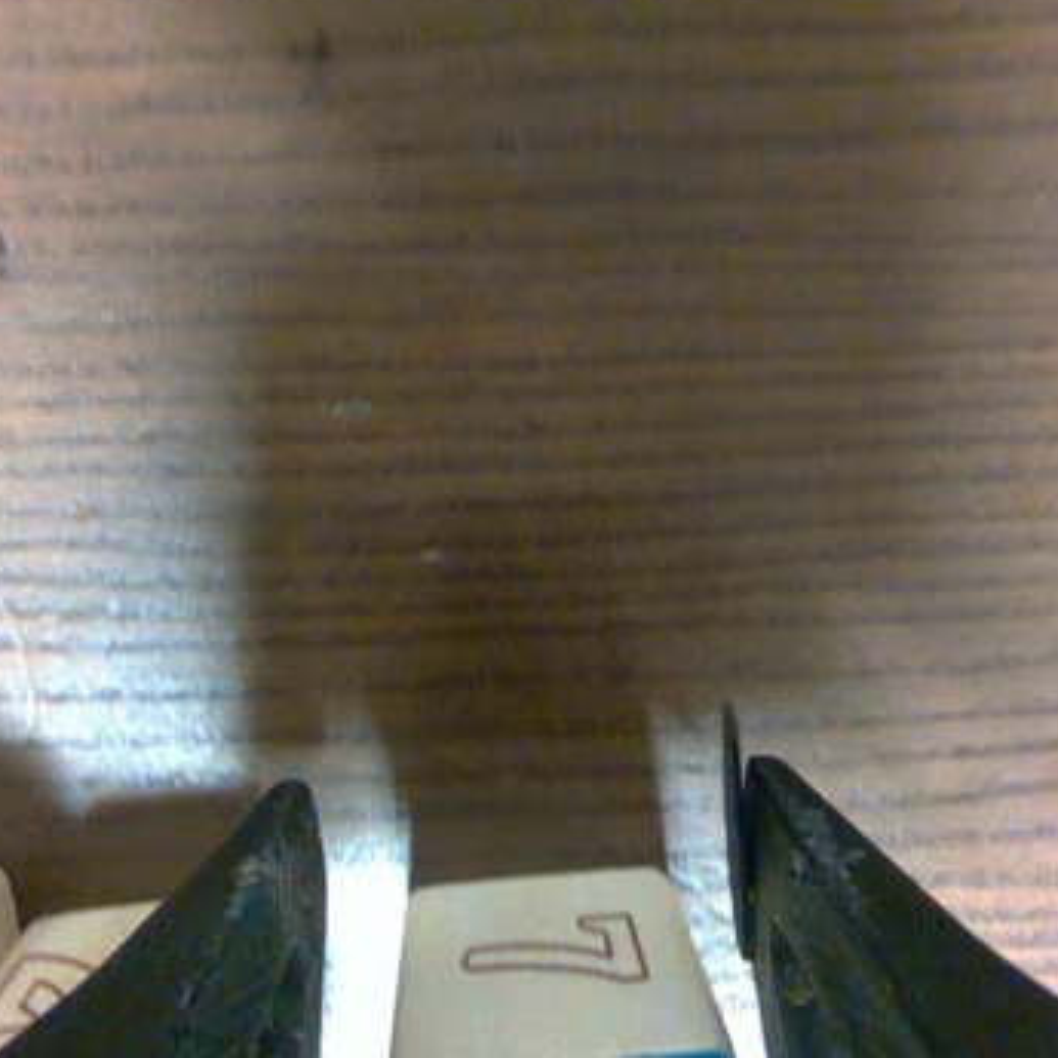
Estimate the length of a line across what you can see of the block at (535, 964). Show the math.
Physical span ≈ 2.6 cm
Edges: (403, 964), (700, 964)
Span in the image = 700 - 403 = 297 px
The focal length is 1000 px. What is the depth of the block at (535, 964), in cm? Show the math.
Depth = focal length × physical span / span in the image = 1000 × 2.6 / 297 = 8.8 cm
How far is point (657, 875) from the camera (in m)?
0.105
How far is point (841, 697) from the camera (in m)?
0.110
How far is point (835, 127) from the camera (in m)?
0.101
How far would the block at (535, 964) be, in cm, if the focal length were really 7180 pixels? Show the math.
Depth = focal length × physical span / span in the image = 7180 × 2.6 / 297 = 62.9 cm
